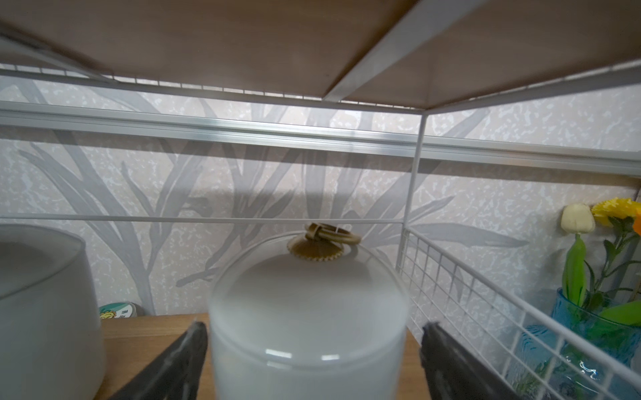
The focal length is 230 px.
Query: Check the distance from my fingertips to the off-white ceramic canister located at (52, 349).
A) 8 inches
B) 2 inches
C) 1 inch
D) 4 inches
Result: D
